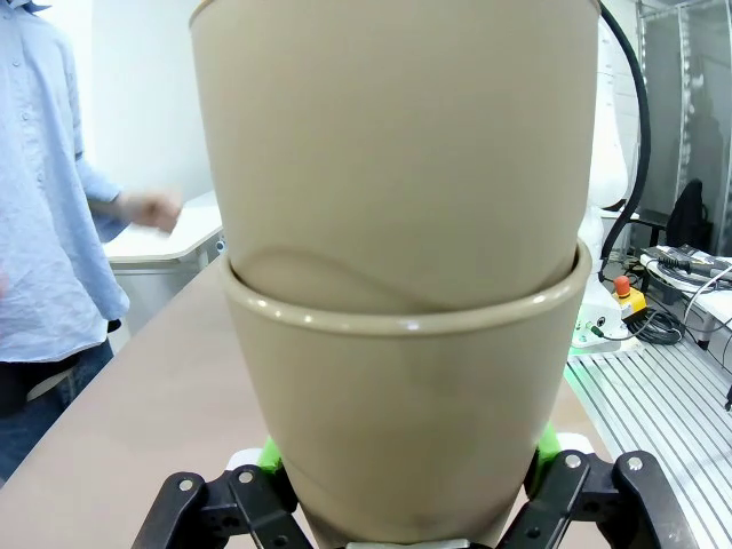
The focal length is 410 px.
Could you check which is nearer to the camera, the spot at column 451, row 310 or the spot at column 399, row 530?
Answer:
the spot at column 451, row 310
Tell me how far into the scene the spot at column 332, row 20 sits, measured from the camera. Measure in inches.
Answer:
1.9 inches
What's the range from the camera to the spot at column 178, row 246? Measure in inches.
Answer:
41.7 inches
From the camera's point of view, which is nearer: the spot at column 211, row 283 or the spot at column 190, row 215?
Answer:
the spot at column 211, row 283
